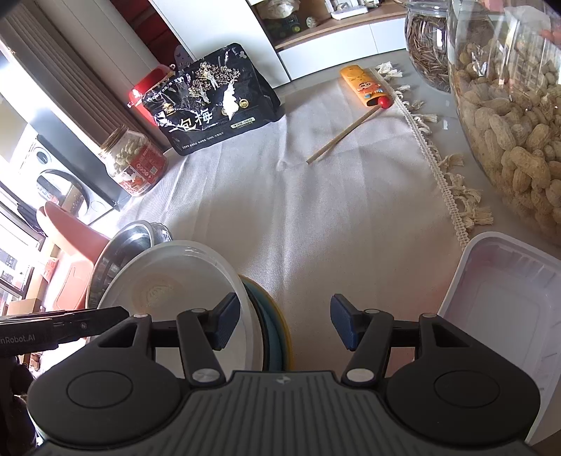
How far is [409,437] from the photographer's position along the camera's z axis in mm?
34

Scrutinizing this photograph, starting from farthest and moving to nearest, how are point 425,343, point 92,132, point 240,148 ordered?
point 92,132 → point 240,148 → point 425,343

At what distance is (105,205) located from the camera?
5.241ft

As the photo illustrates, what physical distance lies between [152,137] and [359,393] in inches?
73.08

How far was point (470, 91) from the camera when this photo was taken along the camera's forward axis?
0.149 metres

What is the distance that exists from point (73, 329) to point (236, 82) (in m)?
0.415

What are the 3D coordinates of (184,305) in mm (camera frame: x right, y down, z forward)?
(-71, 50, 175)

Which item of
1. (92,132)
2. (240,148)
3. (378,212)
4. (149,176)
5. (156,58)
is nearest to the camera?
(378,212)

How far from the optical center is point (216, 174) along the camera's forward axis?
1.382 feet

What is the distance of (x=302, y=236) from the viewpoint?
0.281 meters

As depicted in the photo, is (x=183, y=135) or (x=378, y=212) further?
(x=183, y=135)

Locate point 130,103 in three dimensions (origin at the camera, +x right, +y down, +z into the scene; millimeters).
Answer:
(-772, -673, 1036)

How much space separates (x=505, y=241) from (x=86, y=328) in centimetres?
31.2

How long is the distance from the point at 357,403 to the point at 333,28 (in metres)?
1.663

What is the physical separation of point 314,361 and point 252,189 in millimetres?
241

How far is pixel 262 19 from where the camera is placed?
1.172 m

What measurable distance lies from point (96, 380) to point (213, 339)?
0.178 ft

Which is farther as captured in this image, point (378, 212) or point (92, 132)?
point (92, 132)

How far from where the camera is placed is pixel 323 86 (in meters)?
0.439

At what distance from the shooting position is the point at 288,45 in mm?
1223

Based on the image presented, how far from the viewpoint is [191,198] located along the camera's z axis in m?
0.417

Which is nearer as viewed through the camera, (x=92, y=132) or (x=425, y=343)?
(x=425, y=343)

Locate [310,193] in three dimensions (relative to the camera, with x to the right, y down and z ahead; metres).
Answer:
(0.033, -0.051, 0.308)
